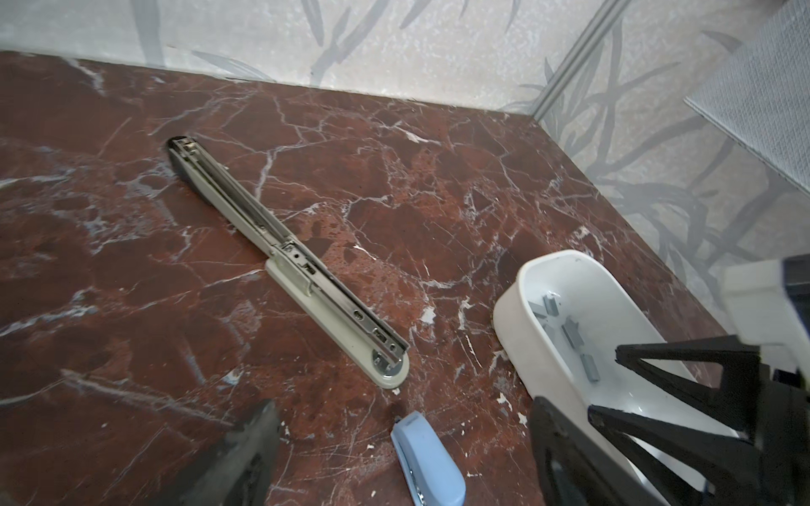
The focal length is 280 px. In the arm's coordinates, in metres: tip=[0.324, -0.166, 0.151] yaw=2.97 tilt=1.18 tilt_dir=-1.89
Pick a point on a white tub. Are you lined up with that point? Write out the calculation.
White tub: at (566, 273)
Where the gripper would land if it went straight down: (330, 461)
Gap right in the picture ≈ 0.260 m
Gap up in the picture ≈ 0.187 m
Picture right, in the arm's axes = (cos(yaw), sin(yaw)) = (cos(2.97), sin(2.97)) = (-0.985, 0.171)
Picture up, in the arm's axes = (-sin(yaw), cos(yaw)) = (-0.171, -0.985)
Move = gap right × picture right + gap up × picture up = 0.260 × (-0.985, 0.171) + 0.187 × (-0.171, -0.985) = (-0.288, -0.140) m
New position = tip + move = (0.324, -0.166) + (-0.288, -0.140) = (0.036, -0.306) m
Distance to move = √((-0.288)² + (-0.140)²) = 0.320 m
Lined up (within 0.02 m)? 0.320 ≥ 0.02, so no
